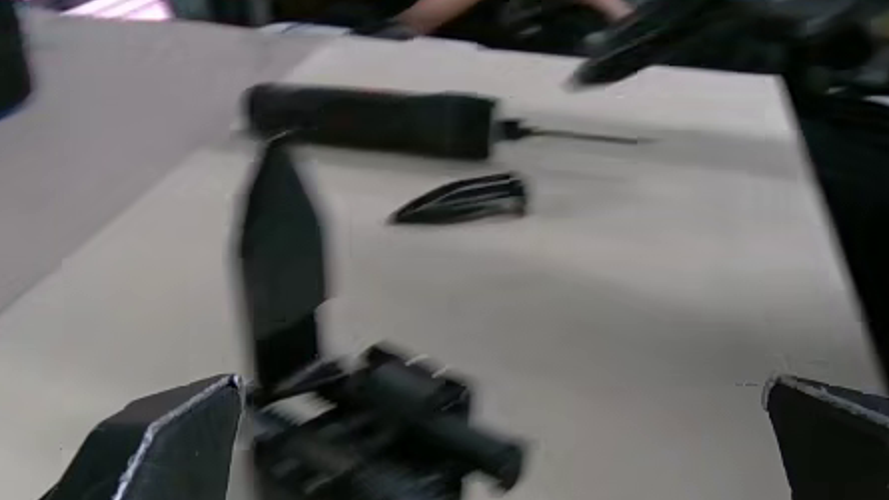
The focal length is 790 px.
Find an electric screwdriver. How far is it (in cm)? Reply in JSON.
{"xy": [426, 125], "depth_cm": 49.8}
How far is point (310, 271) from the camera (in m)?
0.211
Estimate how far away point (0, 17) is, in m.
0.534
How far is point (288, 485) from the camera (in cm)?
20.7
